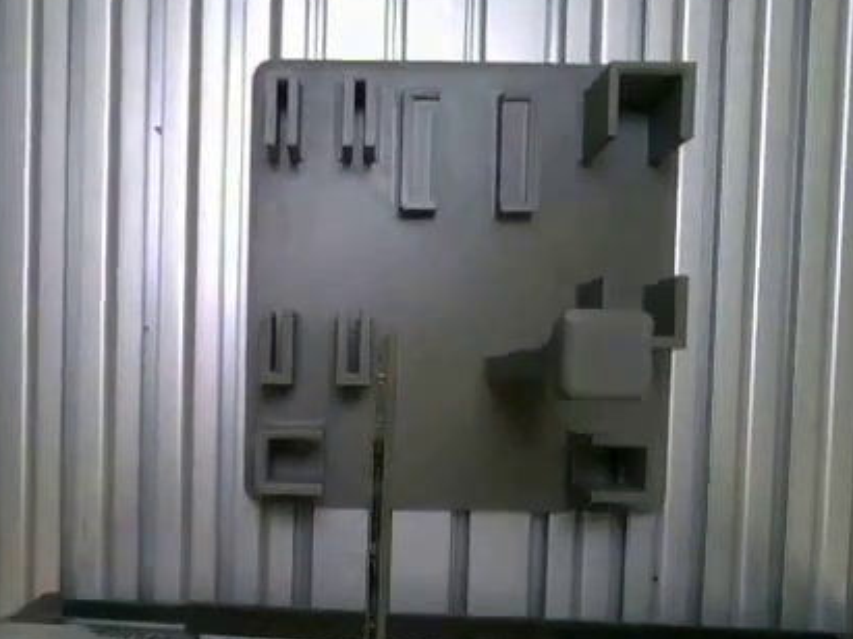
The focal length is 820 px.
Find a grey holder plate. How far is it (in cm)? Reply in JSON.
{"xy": [472, 210], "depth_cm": 39.7}
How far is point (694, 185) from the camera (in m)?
0.40
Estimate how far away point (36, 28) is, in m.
0.41
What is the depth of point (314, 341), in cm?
40.2
